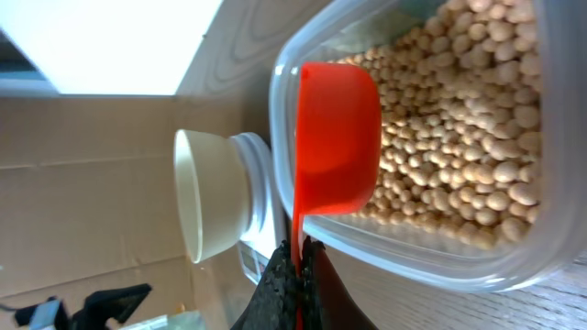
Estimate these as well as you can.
Question: Pixel (256, 238) closer than 0.95 meters to the lens? Return a boolean.
Answer: True

Question: Compute the depth of pixel (490, 57) in camera coordinates.
Answer: Approx. 0.105 meters.

Question: How far does pixel (389, 164) lie from the point of view of this shot?
Answer: Approx. 0.152 meters.

Question: Of pixel (99, 152) and pixel (258, 148), which one is farther from the camera?
Answer: Pixel (99, 152).

Question: Where along the depth axis is pixel (468, 64), counting from the camera?
Answer: Approx. 0.114 meters.

Question: how far between pixel (310, 33) and pixel (490, 57)
Answer: Approx. 0.086 meters.

Question: Please report the distance between the lens and pixel (310, 33).
Answer: Approx. 0.158 meters.

Question: Not the pixel distance, the real one: how far is pixel (99, 152) from pixel (389, 164)?
Answer: Approx. 1.096 meters.

